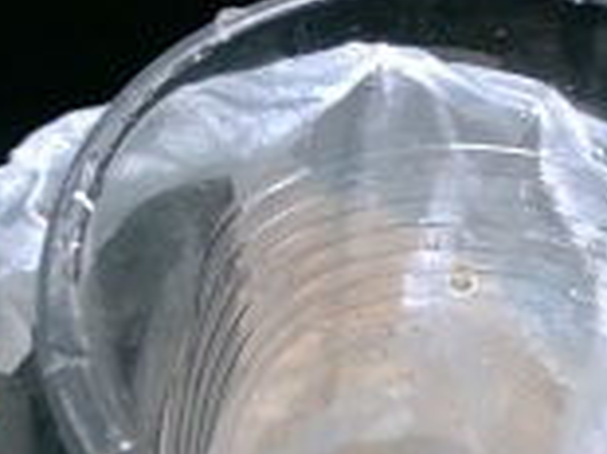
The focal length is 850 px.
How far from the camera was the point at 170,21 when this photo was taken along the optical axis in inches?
51.58

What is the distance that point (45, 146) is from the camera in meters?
0.27

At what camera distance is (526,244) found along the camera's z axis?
0.15 m

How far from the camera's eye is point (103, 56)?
129.4 centimetres
